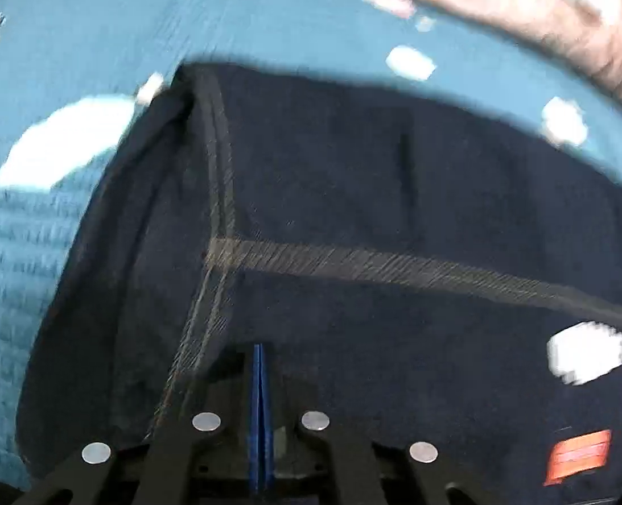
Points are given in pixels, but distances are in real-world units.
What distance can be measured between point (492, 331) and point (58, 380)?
7.63 inches

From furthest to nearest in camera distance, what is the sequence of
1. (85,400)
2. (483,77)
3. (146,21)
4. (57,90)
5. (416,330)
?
(483,77), (146,21), (57,90), (416,330), (85,400)

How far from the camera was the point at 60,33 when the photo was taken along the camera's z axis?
0.232 metres

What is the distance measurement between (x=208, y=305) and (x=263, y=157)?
7.1cm

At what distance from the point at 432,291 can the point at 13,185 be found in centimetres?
24.6

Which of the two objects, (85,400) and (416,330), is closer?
(85,400)

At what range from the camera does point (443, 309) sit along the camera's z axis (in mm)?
148

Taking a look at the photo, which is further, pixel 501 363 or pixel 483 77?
pixel 483 77

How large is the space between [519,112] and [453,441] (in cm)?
35.7

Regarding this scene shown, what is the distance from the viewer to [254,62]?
25.0 centimetres

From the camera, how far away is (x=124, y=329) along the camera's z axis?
12.2 cm

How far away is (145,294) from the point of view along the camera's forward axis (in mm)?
128

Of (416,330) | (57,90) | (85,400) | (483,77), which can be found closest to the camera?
(85,400)

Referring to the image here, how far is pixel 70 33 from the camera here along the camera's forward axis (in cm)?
23.3

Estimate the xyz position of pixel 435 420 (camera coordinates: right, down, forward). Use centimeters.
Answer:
(5.4, 6.8, 12.8)

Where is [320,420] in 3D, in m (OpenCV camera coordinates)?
(0.003, 0.040, 0.078)

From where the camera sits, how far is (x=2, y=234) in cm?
14.4

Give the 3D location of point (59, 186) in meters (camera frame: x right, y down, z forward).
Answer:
(-0.145, -0.041, 0.164)

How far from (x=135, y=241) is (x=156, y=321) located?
0.127 ft

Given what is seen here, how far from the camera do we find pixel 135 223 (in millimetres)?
141

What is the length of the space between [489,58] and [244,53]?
0.329 m

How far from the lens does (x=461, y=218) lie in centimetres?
17.0

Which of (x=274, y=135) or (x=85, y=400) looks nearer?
(x=85, y=400)
